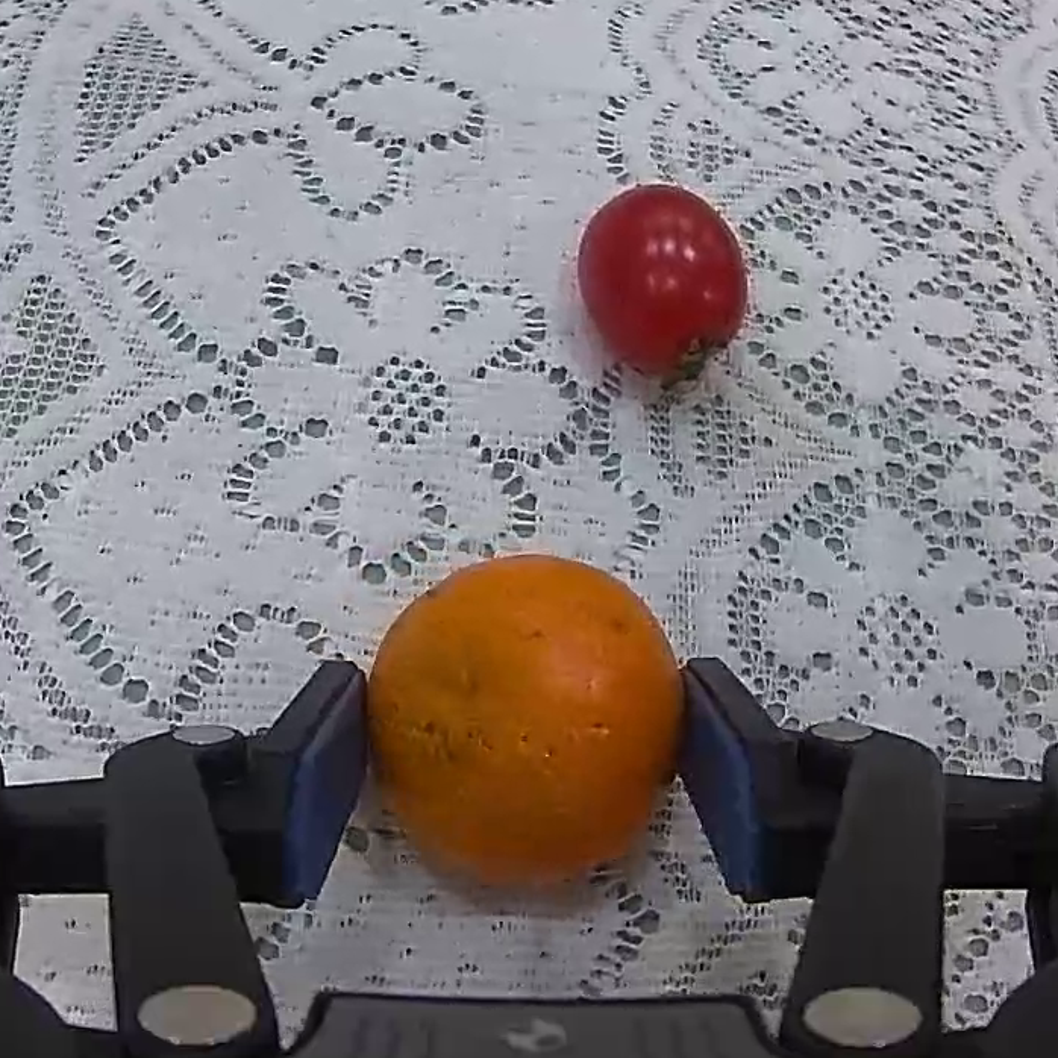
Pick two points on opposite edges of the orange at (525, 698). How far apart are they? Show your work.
True span: about 4.3 cm
Opposite edges: (525, 555), (525, 887)
Span in pixels = 887 - 555 = 332 px
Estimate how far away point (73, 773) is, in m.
0.16
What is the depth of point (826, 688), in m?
0.19
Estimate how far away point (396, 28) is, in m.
0.25
